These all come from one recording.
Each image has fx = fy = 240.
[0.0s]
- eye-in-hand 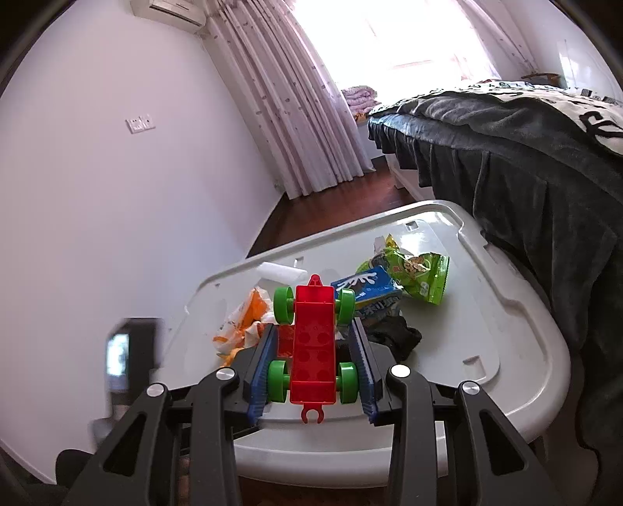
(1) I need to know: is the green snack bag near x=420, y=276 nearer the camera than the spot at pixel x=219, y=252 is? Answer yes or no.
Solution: Yes
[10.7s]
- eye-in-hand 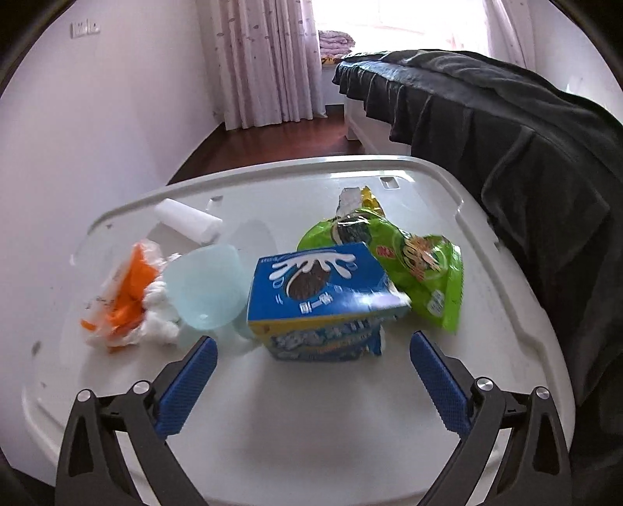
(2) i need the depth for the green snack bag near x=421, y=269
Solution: ~137 millimeters
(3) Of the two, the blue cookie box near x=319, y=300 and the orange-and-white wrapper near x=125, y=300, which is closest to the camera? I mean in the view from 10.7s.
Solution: The blue cookie box
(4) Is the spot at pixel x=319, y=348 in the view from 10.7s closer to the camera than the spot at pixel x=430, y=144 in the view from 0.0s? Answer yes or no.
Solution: Yes
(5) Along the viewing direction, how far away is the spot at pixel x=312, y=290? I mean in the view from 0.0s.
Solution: ~127 millimeters
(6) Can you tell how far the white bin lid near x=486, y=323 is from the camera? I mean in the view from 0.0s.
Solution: ~200 millimeters
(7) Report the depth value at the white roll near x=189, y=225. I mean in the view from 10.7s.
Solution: ~233 millimeters
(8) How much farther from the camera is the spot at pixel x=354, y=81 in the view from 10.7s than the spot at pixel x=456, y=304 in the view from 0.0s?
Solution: 420 millimeters
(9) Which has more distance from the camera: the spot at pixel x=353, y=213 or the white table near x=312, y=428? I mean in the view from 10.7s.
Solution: The spot at pixel x=353, y=213
